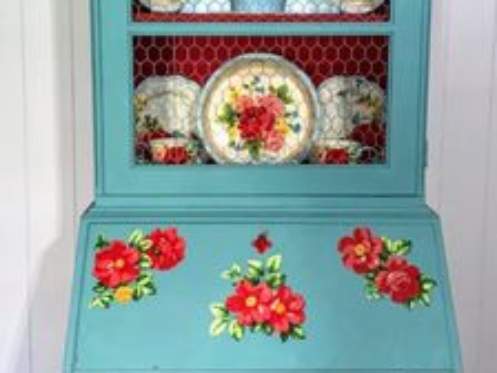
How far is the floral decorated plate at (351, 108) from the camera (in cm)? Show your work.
Endpoints: (318, 106), (385, 106)
Physical size ≈ 13.8 cm
Apparent size = 385 − 318 = 67 px
Focal length ≈ 1000 px
Distance from the camera = focal length × physical size / apparent size = 1000 × 13.8 / 67 = 206.0 cm
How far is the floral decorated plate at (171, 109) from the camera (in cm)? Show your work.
Endpoints: (134, 105), (197, 105)
Physical size ≈ 13.0 cm
Apparent size = 197 − 134 = 63 px
Distance from the camera = focal length × physical size / apparent size = 1000 × 13.0 / 63 = 206.3 cm
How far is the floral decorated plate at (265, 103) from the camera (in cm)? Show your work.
Endpoints: (196, 109), (319, 109)
Physical size ≈ 24.7 cm
Apparent size = 319 − 196 = 123 px
Distance from the camera = focal length × physical size / apparent size = 1000 × 24.7 / 123 = 200.8 cm
